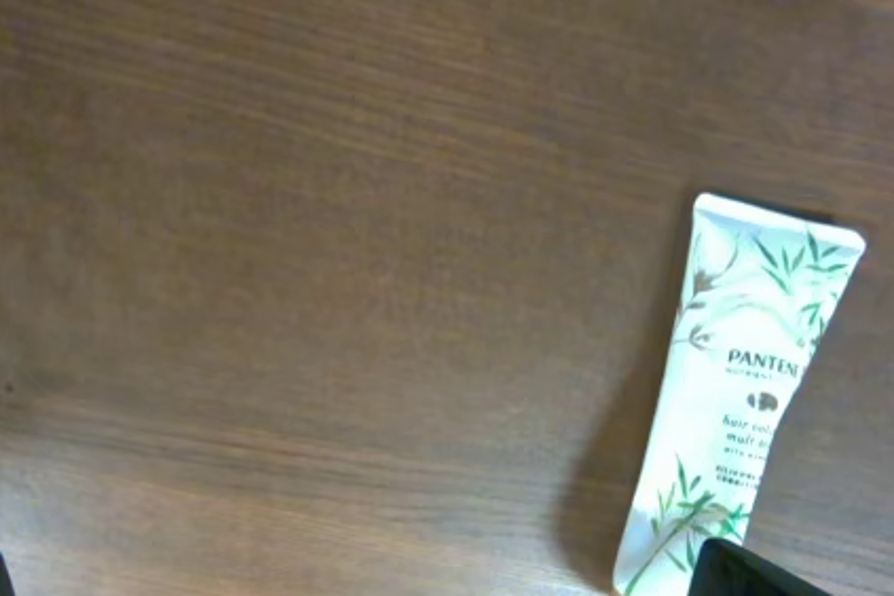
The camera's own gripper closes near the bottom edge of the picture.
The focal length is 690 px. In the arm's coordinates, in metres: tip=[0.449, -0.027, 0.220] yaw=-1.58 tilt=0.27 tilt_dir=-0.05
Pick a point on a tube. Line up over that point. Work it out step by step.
Tube: pixel (770, 261)
Where the gripper would land: (350, 318)
Offset right in the image ~ 0.183 m
Offset up in the image ~ 0.031 m
Image right, in the arm's axes = (cos(yaw), sin(yaw)) = (cos(-1.58), sin(-1.58)) = (-0.009, -1.000)
Image up, in the arm's axes = (-sin(yaw), cos(yaw)) = (1.000, -0.009)
Move = offset right * image right + offset up * image up = 0.183 * (-0.009, -1.000) + 0.031 * (1.000, -0.009) = (0.029, -0.183) m
New position = tip + move = (0.449, -0.027) + (0.029, -0.183) = (0.478, -0.210) m
Distance to move = sqrt(0.029**2 + (-0.183)**2) = 0.185 m
Lined up before moving (within 0.02 m)? 0.185 >= 0.02, so no
